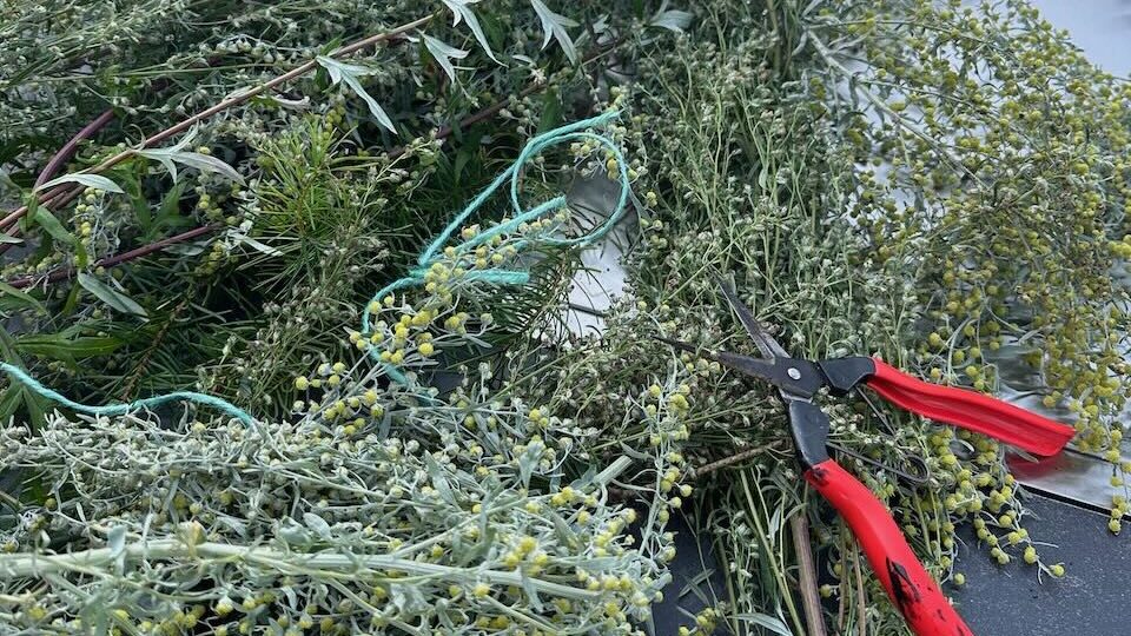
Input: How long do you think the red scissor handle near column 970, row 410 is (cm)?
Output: 9.5cm
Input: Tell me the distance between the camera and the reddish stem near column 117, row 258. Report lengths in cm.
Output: 71.0cm
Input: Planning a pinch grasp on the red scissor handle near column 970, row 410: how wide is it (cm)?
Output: 1.6cm
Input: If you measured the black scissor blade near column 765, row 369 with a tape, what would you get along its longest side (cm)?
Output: 7.4cm
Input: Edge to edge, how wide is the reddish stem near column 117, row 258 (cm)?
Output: 0.4cm
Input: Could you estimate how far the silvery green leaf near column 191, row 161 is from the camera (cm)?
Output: 68.1cm
